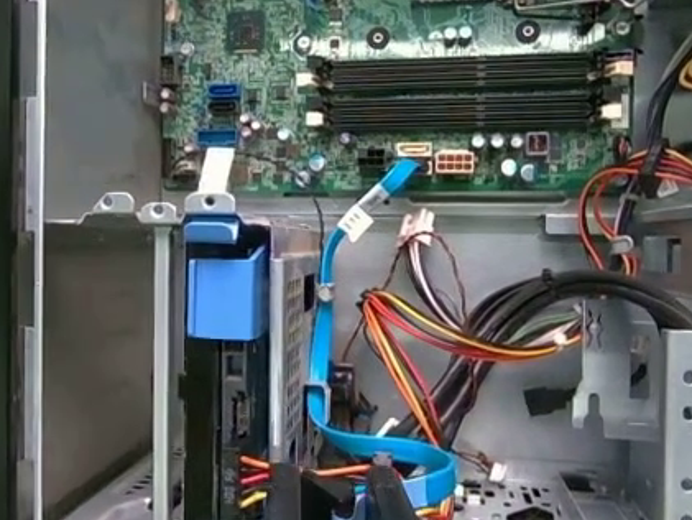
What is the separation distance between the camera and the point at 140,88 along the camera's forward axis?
330 mm

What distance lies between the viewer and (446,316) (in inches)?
12.45

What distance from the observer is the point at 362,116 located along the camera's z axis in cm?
33.3

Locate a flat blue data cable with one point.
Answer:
(331,504)

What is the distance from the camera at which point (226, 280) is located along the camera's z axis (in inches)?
8.20

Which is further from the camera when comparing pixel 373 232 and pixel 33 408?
pixel 373 232

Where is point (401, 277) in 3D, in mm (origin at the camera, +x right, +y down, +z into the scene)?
(29, 9, 348)

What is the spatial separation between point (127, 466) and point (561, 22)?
0.307 m

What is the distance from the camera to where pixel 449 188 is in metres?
0.337

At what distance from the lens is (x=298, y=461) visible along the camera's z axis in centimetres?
25.2

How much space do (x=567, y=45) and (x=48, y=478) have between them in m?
0.304

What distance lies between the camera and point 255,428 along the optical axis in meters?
0.217

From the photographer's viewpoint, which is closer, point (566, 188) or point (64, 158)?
point (64, 158)

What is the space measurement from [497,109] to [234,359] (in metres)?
0.190

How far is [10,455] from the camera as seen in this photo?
204mm

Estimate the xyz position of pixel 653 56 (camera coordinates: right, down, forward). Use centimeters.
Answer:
(15.1, -10.0, 33.0)

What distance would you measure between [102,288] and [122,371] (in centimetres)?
4.8

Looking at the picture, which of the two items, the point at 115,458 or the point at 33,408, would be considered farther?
the point at 115,458
